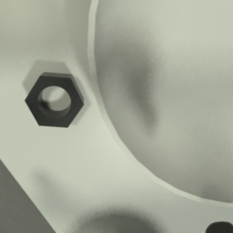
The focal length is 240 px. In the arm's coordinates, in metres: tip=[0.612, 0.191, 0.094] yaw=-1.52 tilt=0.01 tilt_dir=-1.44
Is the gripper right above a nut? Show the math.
Nut: at (48, 113)
Spot straight below the gripper: (85, 146)
Error right in the image ≈ -0.024 m
Error up in the image ≈ 0.029 m
Image right, in the arm's axes = (cos(yaw), sin(yaw)) = (cos(-1.52), sin(-1.52)) = (0.051, -0.999)
Image up, in the arm's axes = (-sin(yaw), cos(yaw)) = (0.999, 0.051)
Move = error right × image right + error up × image up = -0.024 × (0.051, -0.999) + 0.029 × (0.999, 0.051) = (0.028, 0.025) m
Target = tip + move = (0.612, 0.191) + (0.028, 0.025) = (0.640, 0.216) m
Length of the move = √(0.028² + 0.025²) = 0.038 m
Lined up (within 0.02 m)? 0.038 ≥ 0.02, so no
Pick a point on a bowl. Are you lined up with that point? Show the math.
Bowl: at (198, 94)
Spot straight below the gripper: (85, 146)
Error right in the image ≈ 0.077 m
Error up in the image ≈ 0.040 m
Image right, in the arm's axes = (cos(yaw), sin(yaw)) = (cos(-1.52), sin(-1.52)) = (0.051, -0.999)
Image up, in the arm's axes = (-sin(yaw), cos(yaw)) = (0.999, 0.051)
Move = error right × image right + error up × image up = 0.077 × (0.051, -0.999) + 0.040 × (0.999, 0.051) = (0.044, -0.075) m
Target = tip + move = (0.612, 0.191) + (0.044, -0.075) = (0.656, 0.116) m
Length of the move = √(0.044² + (-0.075)²) = 0.087 m
Lined up (within 0.02 m)? 0.087 ≥ 0.02, so no
